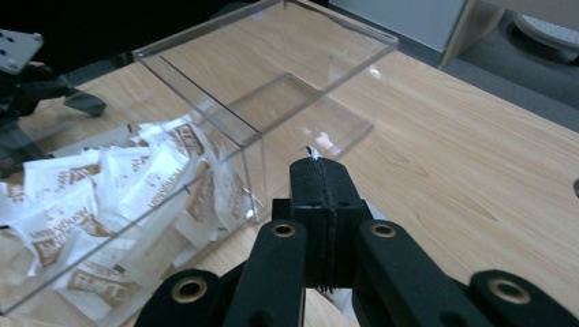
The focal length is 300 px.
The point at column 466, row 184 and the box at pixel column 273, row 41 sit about 278mm from each other.
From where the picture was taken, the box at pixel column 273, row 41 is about 376mm away.
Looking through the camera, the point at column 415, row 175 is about 313mm away.
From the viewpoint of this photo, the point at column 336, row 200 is 82mm away.
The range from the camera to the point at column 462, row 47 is 1488mm.
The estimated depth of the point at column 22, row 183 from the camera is 237mm.
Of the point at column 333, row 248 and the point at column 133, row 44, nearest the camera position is the point at column 333, row 248.
